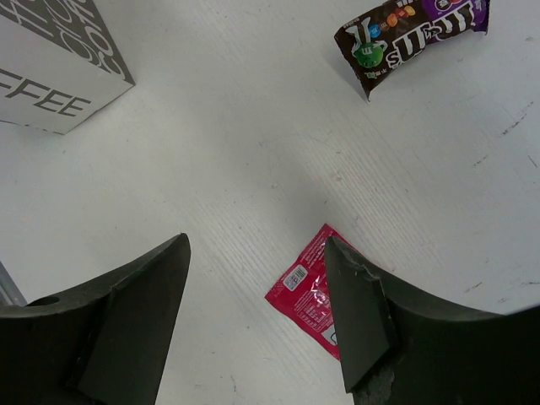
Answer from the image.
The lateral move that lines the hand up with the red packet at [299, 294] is 3.2 centimeters to the right.
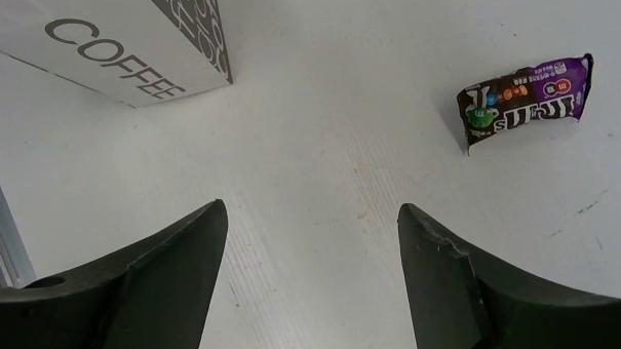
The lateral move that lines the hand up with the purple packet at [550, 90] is 19.0 centimeters to the right.
